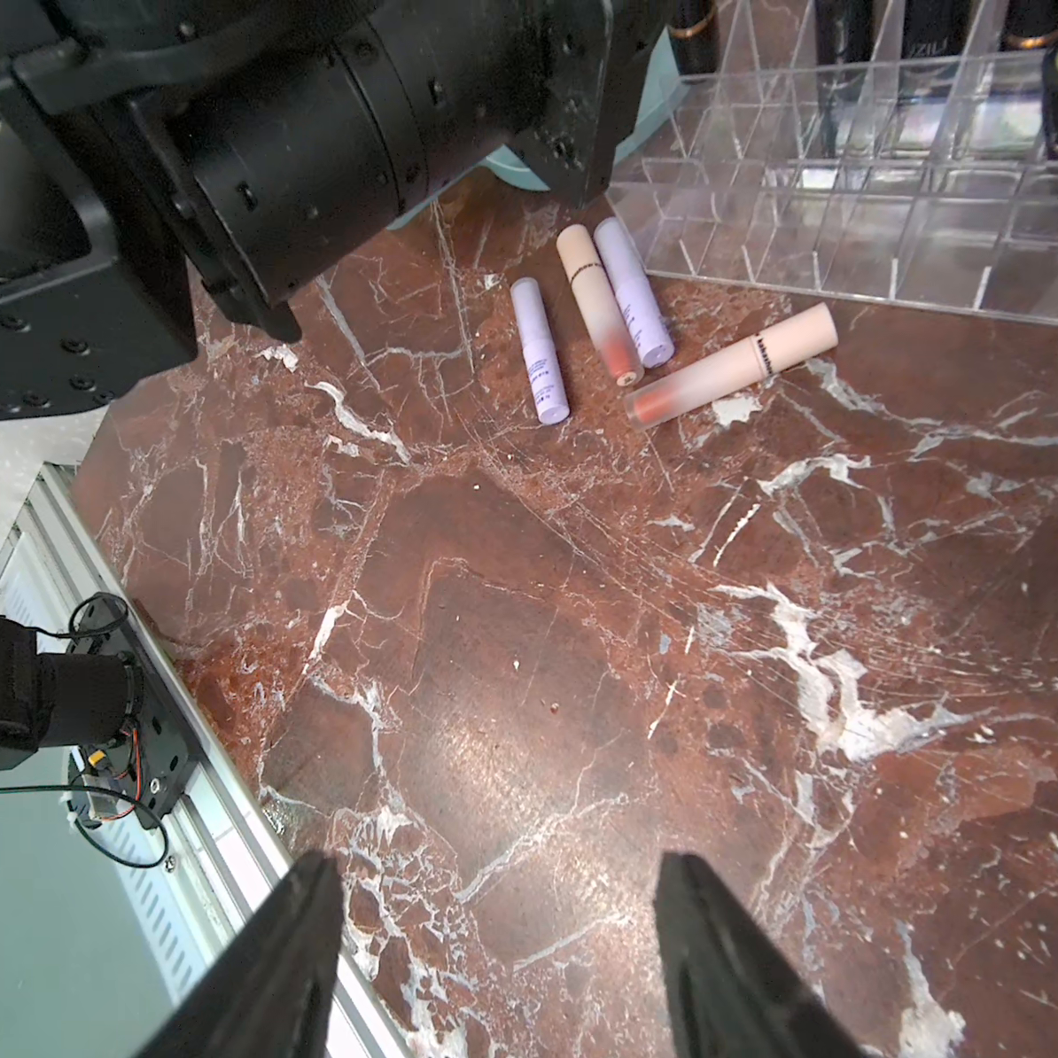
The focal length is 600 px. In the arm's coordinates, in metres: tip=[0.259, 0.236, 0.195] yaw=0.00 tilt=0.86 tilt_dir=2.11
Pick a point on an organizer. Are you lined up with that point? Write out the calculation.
Organizer: at (872, 182)
Going straight down, the gripper lands at: (727, 769)
Gap right in the picture ≈ 0.081 m
Gap up in the picture ≈ 0.233 m
Picture right, in the arm's axes = (cos(yaw), sin(yaw)) = (cos(0.00), sin(0.00)) = (1.000, 0.000)
Picture up, in the arm's axes = (-sin(yaw), cos(yaw)) = (0.000, 1.000)
Move = gap right × picture right + gap up × picture up = 0.081 × (1.000, 0.000) + 0.233 × (0.000, 1.000) = (0.081, 0.233) m
Goal = tip + move = (0.259, 0.236) + (0.081, 0.233) = (0.340, 0.469) m
Distance to move = √(0.081² + 0.233²) = 0.247 m
Lined up (within 0.02 m)? 0.247 ≥ 0.02, so no
